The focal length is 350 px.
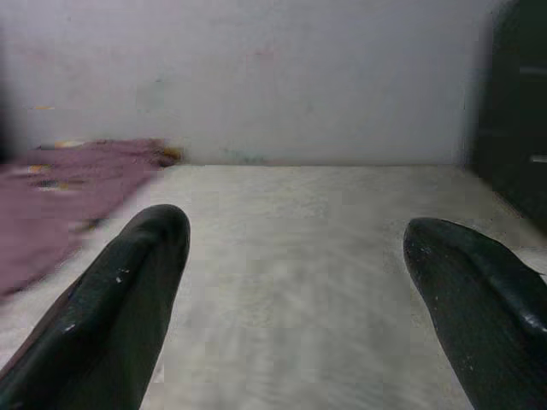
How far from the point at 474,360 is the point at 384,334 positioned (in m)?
0.555

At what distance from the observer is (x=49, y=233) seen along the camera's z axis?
882 mm

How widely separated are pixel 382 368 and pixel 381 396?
0.155ft

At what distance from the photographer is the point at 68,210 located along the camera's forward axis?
0.995 metres

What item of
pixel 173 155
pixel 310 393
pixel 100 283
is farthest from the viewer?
pixel 173 155

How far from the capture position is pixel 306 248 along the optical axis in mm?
812

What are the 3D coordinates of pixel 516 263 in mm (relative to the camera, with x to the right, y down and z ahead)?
(48, 12, 70)

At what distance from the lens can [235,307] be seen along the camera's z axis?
647mm

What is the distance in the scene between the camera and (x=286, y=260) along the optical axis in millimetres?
770

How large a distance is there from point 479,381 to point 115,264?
3.03 inches

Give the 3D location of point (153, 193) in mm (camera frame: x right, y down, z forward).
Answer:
(-401, -38, 1144)

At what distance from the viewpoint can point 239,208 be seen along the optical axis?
101.0cm

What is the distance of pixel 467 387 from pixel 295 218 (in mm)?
865

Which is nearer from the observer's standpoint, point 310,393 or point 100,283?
point 100,283

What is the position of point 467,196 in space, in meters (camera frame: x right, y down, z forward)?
(0.548, -0.023, 0.995)

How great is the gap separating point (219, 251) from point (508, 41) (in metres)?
0.935

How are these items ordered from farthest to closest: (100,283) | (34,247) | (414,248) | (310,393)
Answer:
(34,247)
(310,393)
(414,248)
(100,283)

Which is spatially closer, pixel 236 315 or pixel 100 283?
pixel 100 283

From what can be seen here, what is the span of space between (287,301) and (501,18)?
3.210 ft

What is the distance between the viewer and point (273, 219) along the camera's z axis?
37.02 inches

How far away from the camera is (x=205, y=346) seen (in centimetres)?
56.6

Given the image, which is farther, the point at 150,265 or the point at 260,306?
the point at 260,306

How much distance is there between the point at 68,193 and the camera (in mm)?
1110
